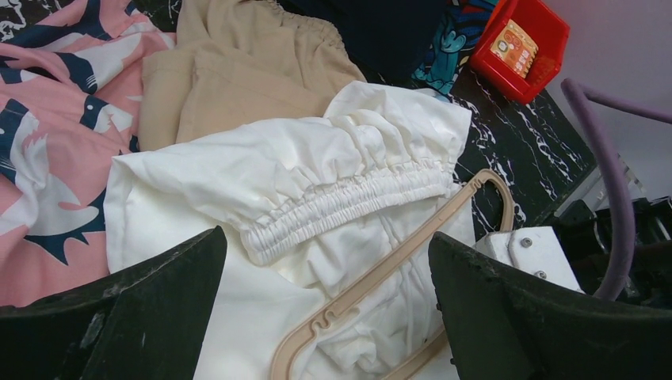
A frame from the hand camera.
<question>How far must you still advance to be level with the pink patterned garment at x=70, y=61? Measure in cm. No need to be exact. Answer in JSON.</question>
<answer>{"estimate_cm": 20}</answer>
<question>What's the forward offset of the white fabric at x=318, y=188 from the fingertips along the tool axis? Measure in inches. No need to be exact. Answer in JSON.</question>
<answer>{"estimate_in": 4}</answer>
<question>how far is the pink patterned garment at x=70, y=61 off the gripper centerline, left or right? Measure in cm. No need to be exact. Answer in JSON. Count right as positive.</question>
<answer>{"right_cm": -23}</answer>
